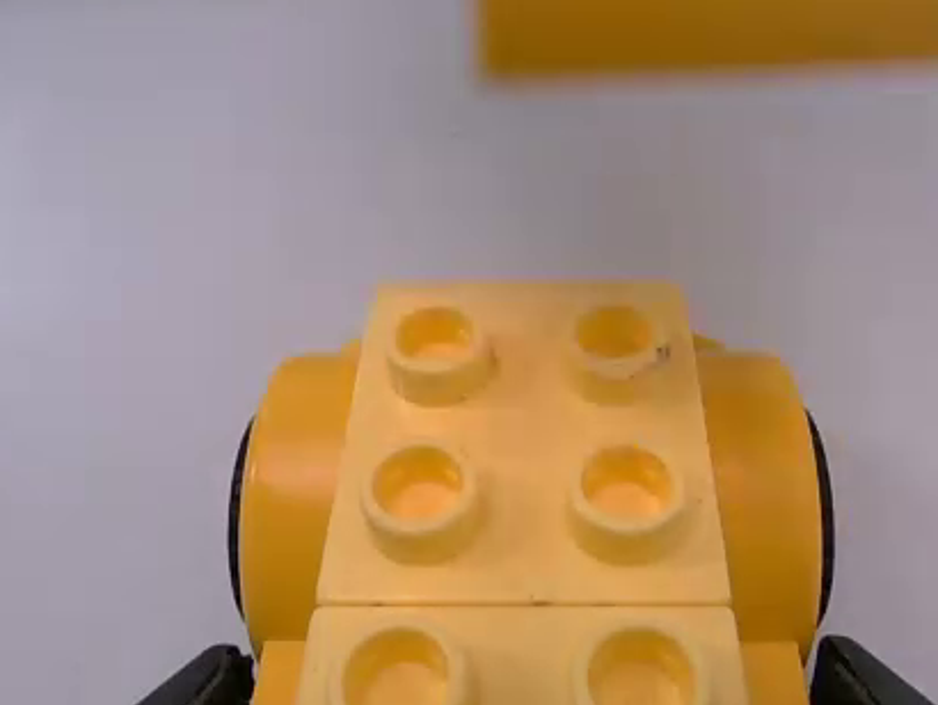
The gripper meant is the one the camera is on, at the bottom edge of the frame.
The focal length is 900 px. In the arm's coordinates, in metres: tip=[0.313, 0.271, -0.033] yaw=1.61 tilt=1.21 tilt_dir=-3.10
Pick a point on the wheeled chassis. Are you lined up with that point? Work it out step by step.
Wheeled chassis: at (527, 552)
Spot straight below the gripper: (533, 696)
Error right in the picture: about 0.000 m
Error up in the picture: about -0.001 m
Picture right, in the arm's axes = (cos(yaw), sin(yaw)) = (cos(1.61), sin(1.61)) = (-0.039, 0.999)
Picture up, in the arm's axes = (-sin(yaw), cos(yaw)) = (-0.999, -0.039)
Move = error right * picture right + error up * picture up = 0.000 * (-0.039, 0.999) + (-0.001) * (-0.999, -0.039) = (0.001, 0.000) m
Goal = tip + move = (0.313, 0.271) + (0.001, 0.000) = (0.314, 0.271) m
Distance to move = sqrt(0.001^2 + 0.000^2) = 0.001 m
Lined up (within 0.02 m)? 0.001 < 0.02, so yes
